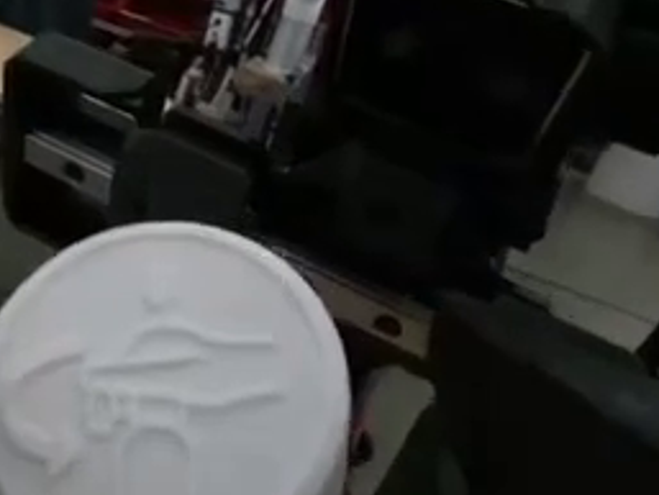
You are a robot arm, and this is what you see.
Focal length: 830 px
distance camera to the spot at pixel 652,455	3 in
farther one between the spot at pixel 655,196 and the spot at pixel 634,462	the spot at pixel 655,196
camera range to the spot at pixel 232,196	7 in
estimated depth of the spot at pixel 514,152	7 in
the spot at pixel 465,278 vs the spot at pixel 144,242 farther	the spot at pixel 465,278
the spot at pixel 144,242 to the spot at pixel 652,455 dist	2 in
